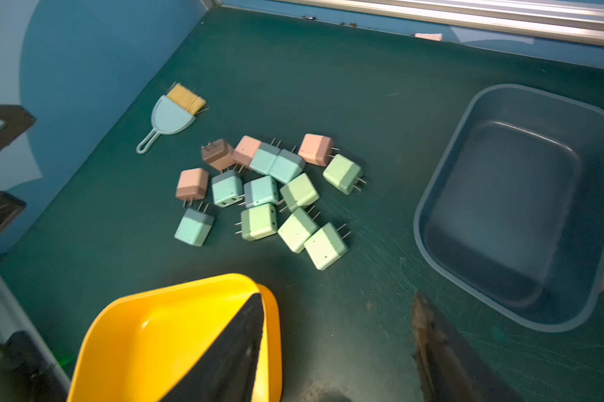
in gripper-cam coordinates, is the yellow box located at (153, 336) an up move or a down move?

down

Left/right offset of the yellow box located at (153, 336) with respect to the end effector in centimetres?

left 26 centimetres

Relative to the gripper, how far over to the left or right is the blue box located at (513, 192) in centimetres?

right 24 centimetres

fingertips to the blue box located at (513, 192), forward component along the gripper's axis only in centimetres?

22 centimetres

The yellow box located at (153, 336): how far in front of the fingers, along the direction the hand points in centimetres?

15 centimetres

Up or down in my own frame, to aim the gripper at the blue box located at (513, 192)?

down

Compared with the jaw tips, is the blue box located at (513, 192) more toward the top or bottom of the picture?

top

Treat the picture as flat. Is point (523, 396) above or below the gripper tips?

below

